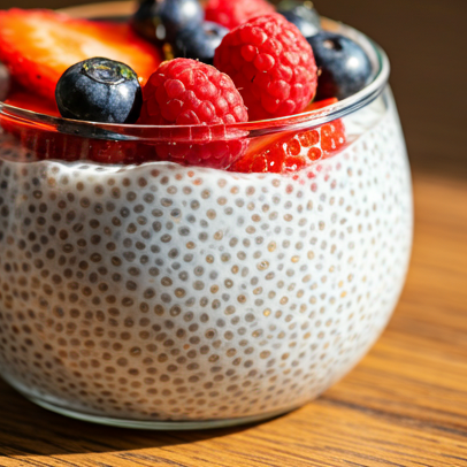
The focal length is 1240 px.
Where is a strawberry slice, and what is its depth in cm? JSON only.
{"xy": [62, 46], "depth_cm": 25.6}
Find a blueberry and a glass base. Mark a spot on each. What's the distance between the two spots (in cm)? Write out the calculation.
Blueberry: at (99, 92), depth: about 22.5 cm
Glass base: at (159, 422), depth: about 24.4 cm
Offset across the image: about 6.5 cm
Depth offset = 24.4 - 22.5 = 1.9 cm
Distance = sqrt(offset across the image^2 + depth offset^2) = sqrt(6.5^2 + 1.9^2) = 6.8 cm
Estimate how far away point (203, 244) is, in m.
0.224
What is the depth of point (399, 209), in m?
0.251
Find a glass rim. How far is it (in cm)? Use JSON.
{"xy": [161, 131], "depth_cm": 22.2}
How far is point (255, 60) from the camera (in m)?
0.233
